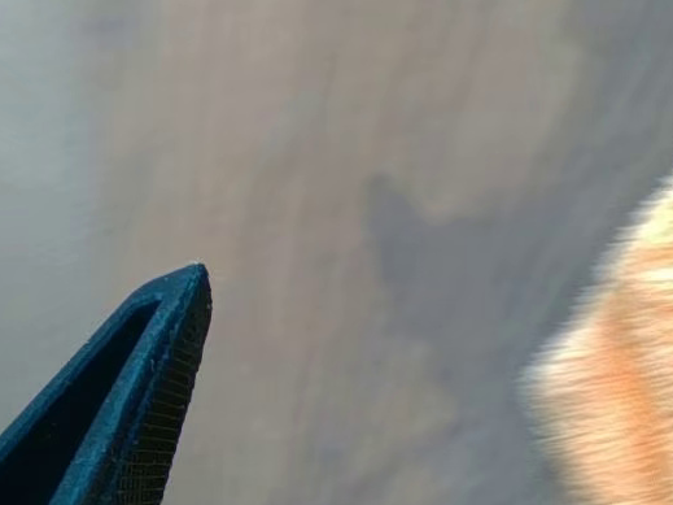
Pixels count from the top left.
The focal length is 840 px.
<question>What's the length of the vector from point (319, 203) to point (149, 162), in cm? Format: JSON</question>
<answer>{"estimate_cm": 5.6}</answer>
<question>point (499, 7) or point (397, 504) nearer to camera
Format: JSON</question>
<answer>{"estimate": "point (499, 7)"}</answer>
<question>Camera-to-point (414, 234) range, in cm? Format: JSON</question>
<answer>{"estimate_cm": 19.6}</answer>
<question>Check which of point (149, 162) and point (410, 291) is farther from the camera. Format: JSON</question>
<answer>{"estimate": "point (149, 162)"}</answer>
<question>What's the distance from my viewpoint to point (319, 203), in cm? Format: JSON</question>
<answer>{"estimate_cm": 20.9}</answer>
